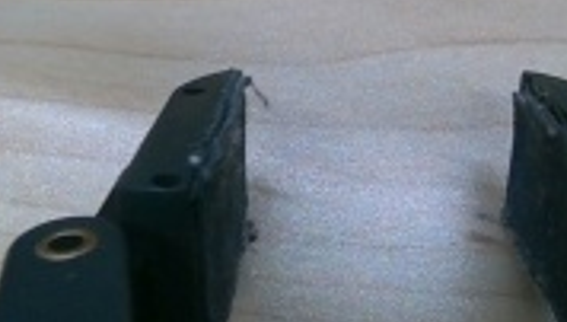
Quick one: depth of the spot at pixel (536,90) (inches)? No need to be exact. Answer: 3 in
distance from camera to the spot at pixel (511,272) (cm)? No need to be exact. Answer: 10 cm
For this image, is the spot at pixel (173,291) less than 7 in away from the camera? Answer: Yes
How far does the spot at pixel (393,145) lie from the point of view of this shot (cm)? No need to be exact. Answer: 11 cm
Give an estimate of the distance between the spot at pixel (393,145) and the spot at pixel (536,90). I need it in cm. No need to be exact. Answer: 3 cm
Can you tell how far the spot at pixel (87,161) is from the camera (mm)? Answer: 115 mm
